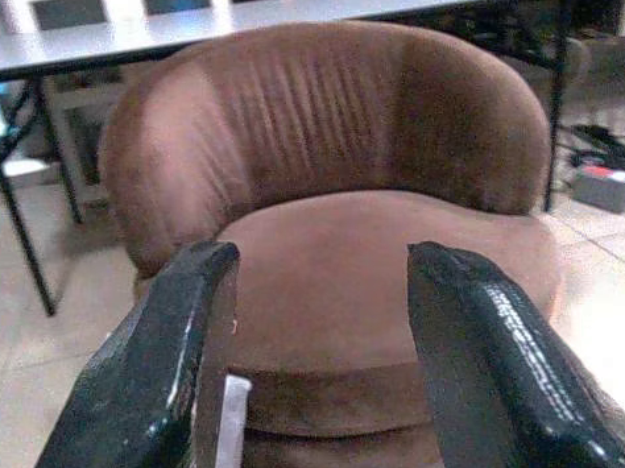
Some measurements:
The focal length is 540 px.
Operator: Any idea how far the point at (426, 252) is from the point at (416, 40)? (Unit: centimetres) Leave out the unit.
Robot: 106.5
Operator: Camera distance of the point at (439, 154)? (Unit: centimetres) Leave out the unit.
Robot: 105.5
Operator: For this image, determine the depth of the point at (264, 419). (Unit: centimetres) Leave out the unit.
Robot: 81.5
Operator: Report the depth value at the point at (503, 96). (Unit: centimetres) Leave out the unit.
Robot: 95.6
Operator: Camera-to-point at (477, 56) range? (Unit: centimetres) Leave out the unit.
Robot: 100.8
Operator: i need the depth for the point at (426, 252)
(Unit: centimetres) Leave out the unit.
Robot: 10.0
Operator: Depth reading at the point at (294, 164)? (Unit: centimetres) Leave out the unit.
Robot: 111.2
